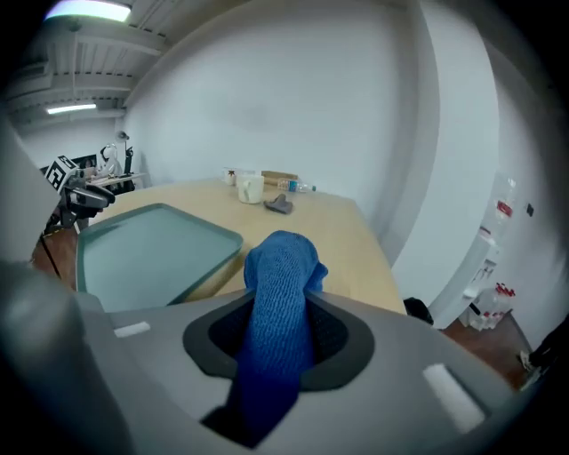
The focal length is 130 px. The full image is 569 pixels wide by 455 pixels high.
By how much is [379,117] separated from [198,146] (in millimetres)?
1553

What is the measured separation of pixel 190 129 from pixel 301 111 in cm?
122.4

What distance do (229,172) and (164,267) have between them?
623 mm

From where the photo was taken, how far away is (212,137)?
1051 mm

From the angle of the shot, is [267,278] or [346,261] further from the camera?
[346,261]

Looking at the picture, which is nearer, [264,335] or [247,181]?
[264,335]

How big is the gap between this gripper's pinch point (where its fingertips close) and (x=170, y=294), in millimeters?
120

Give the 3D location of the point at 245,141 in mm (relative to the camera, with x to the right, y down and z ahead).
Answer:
(-289, -638, 951)

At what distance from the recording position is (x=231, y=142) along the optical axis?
3.281ft

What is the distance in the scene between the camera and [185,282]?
133 mm

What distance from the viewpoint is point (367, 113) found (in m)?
0.58

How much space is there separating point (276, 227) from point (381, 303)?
0.762ft

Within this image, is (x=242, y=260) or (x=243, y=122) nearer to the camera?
(x=242, y=260)

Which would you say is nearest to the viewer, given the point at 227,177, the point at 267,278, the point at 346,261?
the point at 267,278

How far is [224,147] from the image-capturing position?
41.17 inches

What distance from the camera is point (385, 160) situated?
630 millimetres

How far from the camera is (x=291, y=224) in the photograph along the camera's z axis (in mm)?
321

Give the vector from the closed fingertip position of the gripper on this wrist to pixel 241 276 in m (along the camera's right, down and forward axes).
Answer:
(-0.045, 0.016, 0.053)

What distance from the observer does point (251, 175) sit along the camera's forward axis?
0.41m

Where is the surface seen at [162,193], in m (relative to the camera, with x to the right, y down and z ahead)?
(-0.508, -0.123, 0.451)

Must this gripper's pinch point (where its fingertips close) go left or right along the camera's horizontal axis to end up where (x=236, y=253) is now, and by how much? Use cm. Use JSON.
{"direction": "left", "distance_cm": 6.0}

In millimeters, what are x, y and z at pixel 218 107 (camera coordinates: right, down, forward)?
(-573, -1025, 917)

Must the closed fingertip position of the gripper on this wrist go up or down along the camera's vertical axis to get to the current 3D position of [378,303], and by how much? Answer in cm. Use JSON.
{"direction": "down", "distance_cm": 5.3}

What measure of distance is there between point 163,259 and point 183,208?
0.767 feet

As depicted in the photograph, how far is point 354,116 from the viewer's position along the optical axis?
61.6cm

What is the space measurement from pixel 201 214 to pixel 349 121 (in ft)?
2.95

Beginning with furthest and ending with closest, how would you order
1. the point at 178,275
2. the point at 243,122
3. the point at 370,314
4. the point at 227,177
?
the point at 243,122 > the point at 227,177 > the point at 178,275 > the point at 370,314
